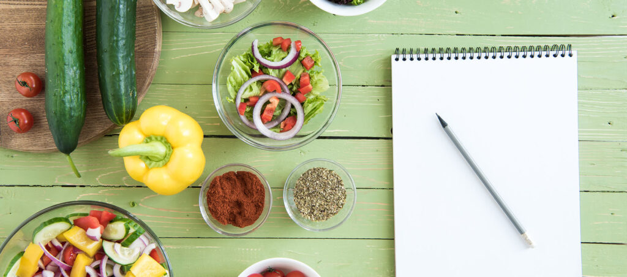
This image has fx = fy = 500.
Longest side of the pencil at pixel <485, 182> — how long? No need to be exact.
18 cm
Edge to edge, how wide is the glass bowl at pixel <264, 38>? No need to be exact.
14 cm
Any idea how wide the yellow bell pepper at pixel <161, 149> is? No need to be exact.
9 cm
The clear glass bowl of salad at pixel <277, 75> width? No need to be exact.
14 cm
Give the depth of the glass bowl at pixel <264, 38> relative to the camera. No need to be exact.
55 cm
